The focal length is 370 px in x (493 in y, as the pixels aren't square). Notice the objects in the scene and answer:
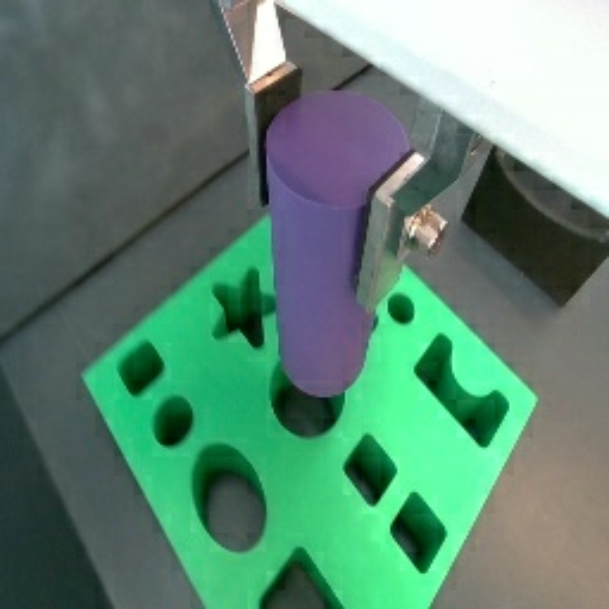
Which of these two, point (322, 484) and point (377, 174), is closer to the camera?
point (377, 174)

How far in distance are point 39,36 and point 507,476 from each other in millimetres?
469

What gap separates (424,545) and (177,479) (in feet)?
0.556

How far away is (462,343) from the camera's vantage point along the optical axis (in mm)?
283

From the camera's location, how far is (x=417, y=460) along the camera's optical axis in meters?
0.244

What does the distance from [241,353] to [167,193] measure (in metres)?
0.183

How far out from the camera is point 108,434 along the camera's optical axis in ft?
0.952

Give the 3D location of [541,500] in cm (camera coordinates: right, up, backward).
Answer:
(18.9, -11.3, -28.6)

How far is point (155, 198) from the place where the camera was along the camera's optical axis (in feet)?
1.233

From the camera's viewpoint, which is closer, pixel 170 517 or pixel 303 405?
pixel 170 517

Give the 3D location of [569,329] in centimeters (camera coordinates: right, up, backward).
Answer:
(26.2, -1.6, -35.4)

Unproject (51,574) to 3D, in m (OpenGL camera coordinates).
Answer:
(-0.144, -0.117, -0.215)

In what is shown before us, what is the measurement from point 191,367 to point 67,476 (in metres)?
0.116

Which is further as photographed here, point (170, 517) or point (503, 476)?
point (503, 476)

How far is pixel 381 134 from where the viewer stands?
141mm

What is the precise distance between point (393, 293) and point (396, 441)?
0.092 m

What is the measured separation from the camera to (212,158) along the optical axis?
40.4 centimetres

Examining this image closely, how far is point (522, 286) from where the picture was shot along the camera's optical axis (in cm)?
37.3

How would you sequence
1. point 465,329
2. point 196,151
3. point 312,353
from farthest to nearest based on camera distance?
point 196,151, point 465,329, point 312,353

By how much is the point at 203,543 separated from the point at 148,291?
7.61 inches

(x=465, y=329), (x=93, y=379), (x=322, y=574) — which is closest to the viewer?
(x=322, y=574)

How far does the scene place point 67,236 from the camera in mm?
336

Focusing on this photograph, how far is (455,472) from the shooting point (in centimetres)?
24.2
